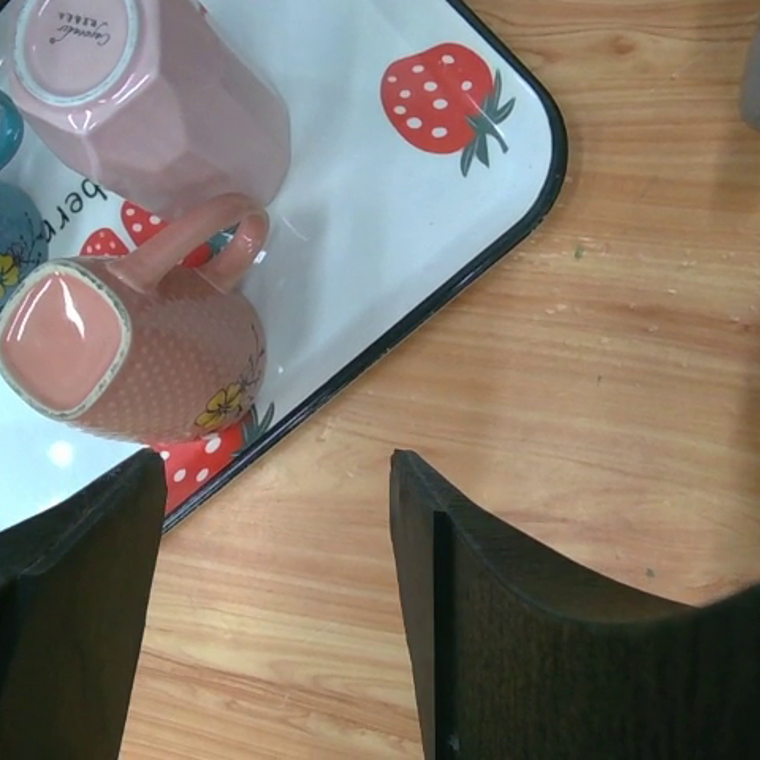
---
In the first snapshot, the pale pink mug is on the left.
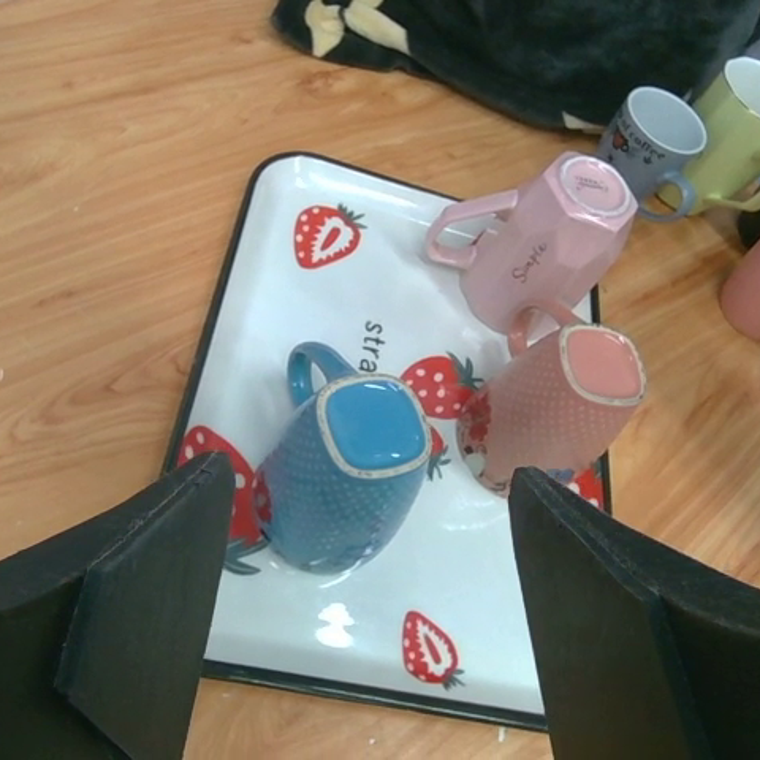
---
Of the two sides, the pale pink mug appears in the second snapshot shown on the right.
